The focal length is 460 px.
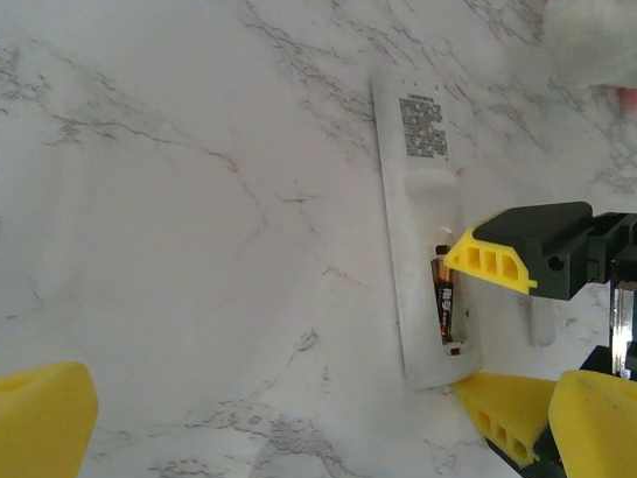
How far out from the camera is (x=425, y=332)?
238mm

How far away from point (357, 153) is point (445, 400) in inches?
6.00

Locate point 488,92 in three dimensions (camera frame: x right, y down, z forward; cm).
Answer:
(12.3, -10.6, 33.1)

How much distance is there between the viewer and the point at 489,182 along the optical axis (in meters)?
0.316

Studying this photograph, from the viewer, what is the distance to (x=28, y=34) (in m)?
0.184

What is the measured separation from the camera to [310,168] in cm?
24.2

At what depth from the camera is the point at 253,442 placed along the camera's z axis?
203 millimetres

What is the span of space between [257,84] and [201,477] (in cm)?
18.6

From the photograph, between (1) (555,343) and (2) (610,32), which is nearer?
(2) (610,32)

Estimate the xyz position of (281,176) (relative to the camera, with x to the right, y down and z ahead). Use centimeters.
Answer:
(-1.9, -3.2, 23.3)

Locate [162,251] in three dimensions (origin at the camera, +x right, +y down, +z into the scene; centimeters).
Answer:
(-6.7, 0.5, 19.7)

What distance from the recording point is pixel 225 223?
0.213m

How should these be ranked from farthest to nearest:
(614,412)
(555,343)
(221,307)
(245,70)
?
(555,343) > (245,70) > (221,307) > (614,412)

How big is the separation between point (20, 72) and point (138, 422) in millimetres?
147

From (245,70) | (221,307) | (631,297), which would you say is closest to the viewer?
(631,297)

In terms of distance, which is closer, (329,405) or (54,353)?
(54,353)

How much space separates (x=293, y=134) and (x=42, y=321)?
143mm

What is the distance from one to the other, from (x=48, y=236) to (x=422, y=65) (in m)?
0.240

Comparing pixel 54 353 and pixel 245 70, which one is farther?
pixel 245 70

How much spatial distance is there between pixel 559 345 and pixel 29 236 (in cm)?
33.3

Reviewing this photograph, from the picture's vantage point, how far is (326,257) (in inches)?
9.37

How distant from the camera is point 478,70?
32.9cm

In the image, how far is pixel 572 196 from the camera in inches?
14.41
